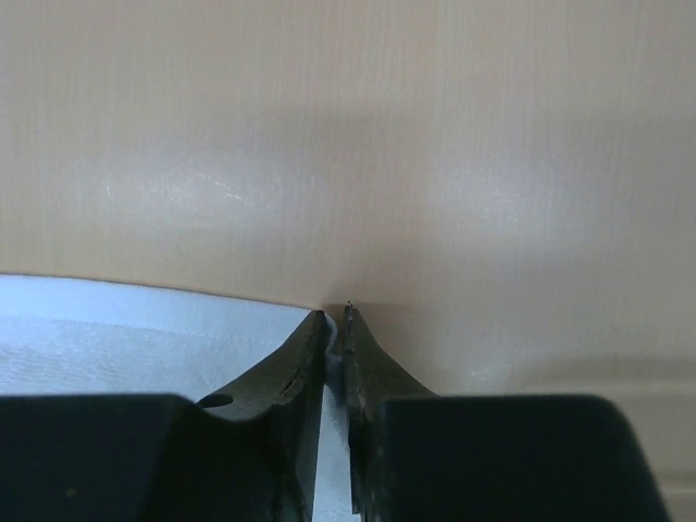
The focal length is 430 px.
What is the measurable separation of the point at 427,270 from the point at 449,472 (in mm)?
115

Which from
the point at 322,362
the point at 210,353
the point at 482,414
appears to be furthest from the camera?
the point at 210,353

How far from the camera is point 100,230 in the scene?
153mm

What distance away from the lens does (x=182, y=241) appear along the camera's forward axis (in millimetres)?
152

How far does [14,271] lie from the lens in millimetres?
158

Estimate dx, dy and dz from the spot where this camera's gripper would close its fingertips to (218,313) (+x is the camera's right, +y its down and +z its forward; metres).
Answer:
(-0.042, -0.001, 0.004)

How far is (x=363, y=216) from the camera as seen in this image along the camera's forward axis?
0.147 metres

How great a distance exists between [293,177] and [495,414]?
12.3 cm

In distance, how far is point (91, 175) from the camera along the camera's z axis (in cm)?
15.0

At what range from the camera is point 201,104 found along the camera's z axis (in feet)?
0.473

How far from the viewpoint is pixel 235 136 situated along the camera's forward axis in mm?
145

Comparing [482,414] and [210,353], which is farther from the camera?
[210,353]

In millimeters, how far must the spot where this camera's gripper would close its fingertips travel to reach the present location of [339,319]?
4

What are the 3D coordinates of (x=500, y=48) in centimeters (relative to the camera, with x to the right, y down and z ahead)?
(4.8, -6.9, 13.6)

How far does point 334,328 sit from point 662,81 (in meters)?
0.133

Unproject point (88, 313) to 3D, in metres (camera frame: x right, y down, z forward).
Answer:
(-0.096, 0.018, 0.156)

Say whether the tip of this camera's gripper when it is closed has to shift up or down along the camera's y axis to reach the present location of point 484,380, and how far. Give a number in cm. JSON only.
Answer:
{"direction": "down", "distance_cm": 2.2}

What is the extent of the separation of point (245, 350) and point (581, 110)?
140mm

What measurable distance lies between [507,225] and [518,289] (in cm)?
2.2

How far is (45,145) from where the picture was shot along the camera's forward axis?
0.491 feet

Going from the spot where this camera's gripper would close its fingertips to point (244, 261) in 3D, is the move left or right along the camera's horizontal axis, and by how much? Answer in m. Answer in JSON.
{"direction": "left", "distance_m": 0.032}

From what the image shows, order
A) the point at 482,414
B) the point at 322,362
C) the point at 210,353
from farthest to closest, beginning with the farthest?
the point at 210,353, the point at 322,362, the point at 482,414

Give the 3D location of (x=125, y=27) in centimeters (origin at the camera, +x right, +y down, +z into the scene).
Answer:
(-7.5, -7.9, 14.2)

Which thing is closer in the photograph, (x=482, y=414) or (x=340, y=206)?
(x=482, y=414)

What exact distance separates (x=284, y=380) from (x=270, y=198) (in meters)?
0.072

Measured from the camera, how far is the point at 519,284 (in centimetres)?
14.7
